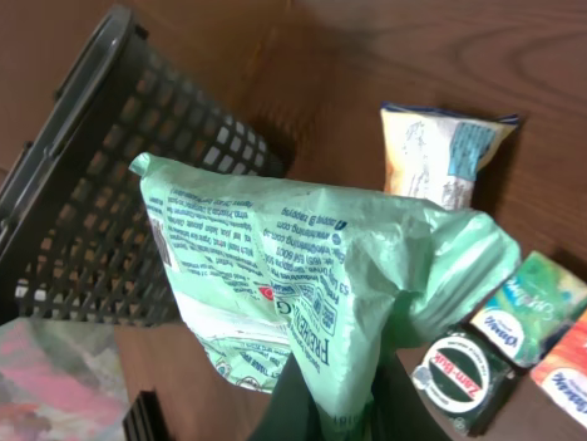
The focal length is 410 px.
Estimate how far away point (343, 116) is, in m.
0.576
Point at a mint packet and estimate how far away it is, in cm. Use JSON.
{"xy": [339, 270], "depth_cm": 7.9}
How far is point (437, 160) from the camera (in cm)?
36.9
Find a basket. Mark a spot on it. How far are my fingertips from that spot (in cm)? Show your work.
Where the fingertips would meet: at (330, 374), depth ≈ 9.5 cm
Basket: at (65, 256), depth ≈ 48.2 cm
Ahead = object depth − fingertip depth = 48.2 − 9.5 = 38.7 cm
Right of the fingertips ≈ -31.7 cm
Down from the fingertips ≈ 0.4 cm
Straight-line distance = √(ahead² + right² + down²) = √(38.7² + (-31.7)² + 0.4²) = 50.0 cm
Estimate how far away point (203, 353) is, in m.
0.584
